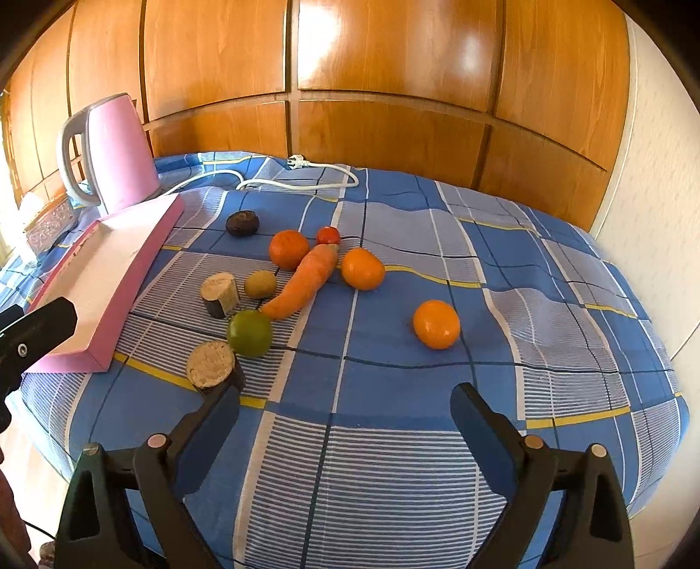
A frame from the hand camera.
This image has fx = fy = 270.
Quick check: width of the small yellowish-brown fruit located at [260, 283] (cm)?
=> Roughly 2.9 centimeters
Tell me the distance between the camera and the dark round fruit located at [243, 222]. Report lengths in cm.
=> Roughly 29.5 centimeters
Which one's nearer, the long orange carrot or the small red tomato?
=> The long orange carrot
